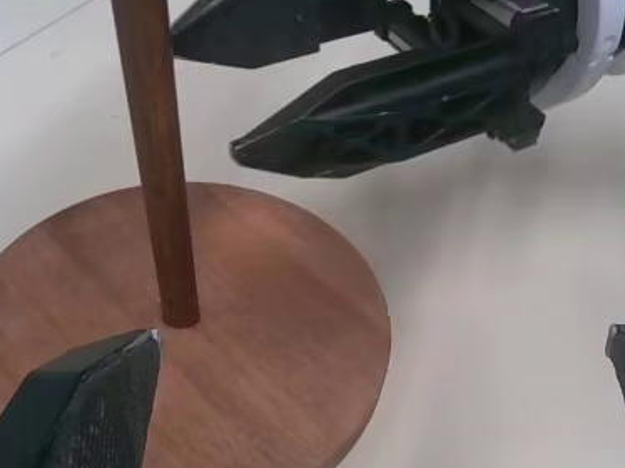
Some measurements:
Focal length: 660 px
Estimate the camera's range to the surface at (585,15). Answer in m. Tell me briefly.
Around 0.189 m.
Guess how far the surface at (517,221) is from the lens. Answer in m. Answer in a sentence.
I'd estimate 0.280 m.
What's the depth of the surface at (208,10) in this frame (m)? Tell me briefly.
Depth: 0.199 m.
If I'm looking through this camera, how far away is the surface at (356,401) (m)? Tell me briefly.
Somewhere near 0.198 m.
